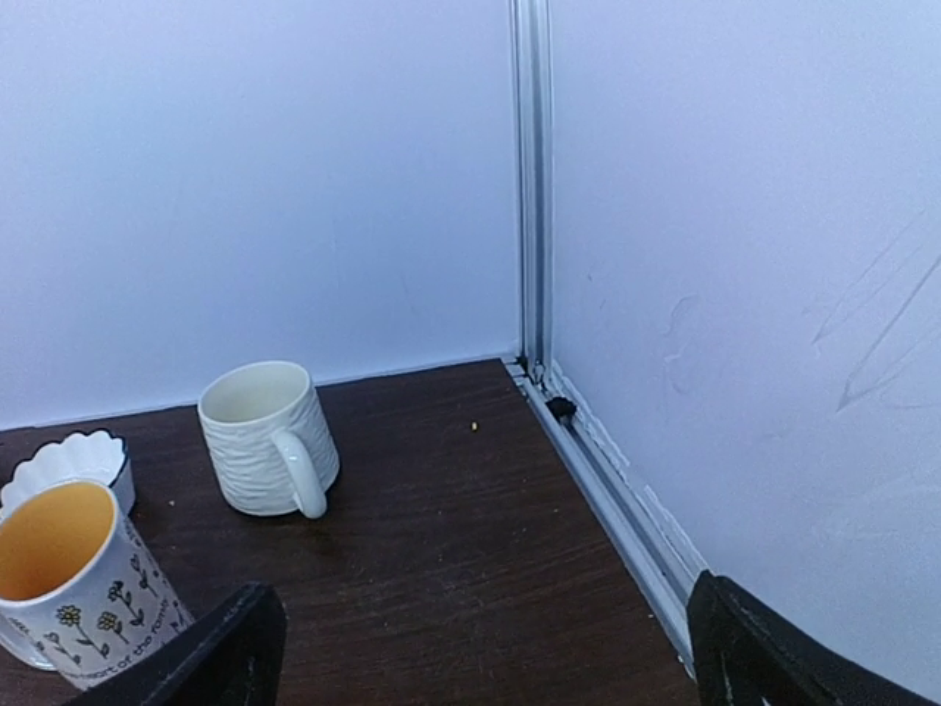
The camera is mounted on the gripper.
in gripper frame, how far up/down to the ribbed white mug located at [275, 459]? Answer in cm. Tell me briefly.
Move 11.2cm down.
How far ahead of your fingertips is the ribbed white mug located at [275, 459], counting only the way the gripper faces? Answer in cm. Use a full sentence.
In the gripper's forward direction, the gap from the tips to the ribbed white mug located at [275, 459] measures 20.1cm.
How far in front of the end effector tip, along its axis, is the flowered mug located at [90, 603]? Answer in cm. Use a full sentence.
Depth-wise, along the approach, the flowered mug located at [90, 603] lies in front of the fingers by 3.0cm.
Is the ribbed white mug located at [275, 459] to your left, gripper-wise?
yes
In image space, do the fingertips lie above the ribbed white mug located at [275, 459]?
No.
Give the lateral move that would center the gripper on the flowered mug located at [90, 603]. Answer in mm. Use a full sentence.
To line the gripper up with the flowered mug located at [90, 603], it needs to move 167mm left.
